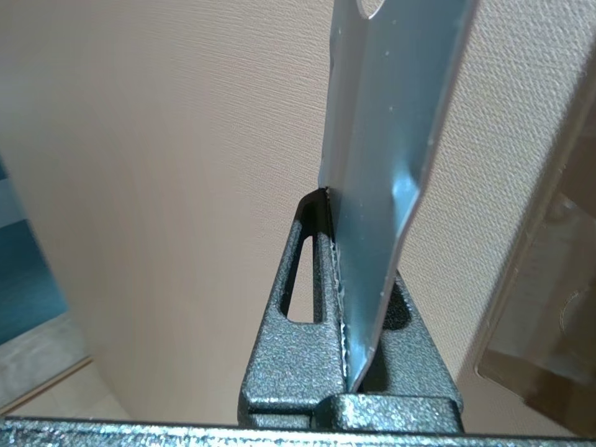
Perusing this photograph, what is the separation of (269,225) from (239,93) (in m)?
0.08

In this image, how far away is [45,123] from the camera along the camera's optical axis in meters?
0.45

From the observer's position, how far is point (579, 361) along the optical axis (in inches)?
5.16

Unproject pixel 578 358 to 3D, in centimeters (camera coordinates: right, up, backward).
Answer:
(9.1, -4.4, -13.1)

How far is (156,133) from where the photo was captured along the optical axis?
0.29 meters

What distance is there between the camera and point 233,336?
0.35m

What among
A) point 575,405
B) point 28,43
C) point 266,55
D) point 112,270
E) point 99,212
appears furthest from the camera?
point 112,270

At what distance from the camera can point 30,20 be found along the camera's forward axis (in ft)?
1.16

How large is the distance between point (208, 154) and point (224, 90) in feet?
0.16

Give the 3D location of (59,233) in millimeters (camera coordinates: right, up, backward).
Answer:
(-389, -17, -648)

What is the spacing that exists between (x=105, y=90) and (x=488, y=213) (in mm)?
295

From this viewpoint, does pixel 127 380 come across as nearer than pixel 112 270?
No

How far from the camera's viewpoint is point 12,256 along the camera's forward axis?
151.4 centimetres

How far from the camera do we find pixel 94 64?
30.8cm

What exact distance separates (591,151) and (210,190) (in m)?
0.21

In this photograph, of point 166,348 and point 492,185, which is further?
point 166,348

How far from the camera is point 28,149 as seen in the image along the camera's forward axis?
557mm
